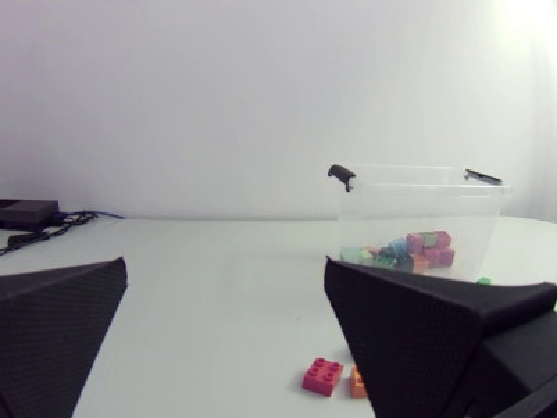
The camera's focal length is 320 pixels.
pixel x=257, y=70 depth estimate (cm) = 71.3
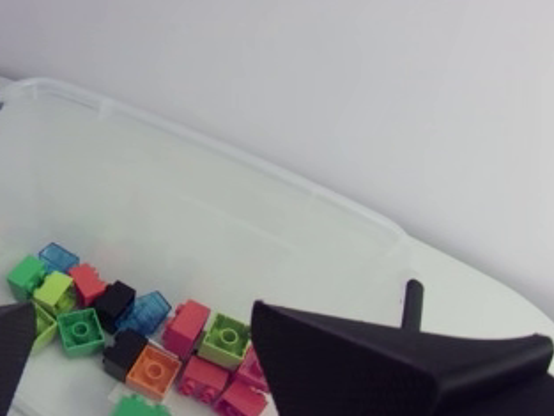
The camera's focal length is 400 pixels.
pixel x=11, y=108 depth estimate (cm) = 21.7
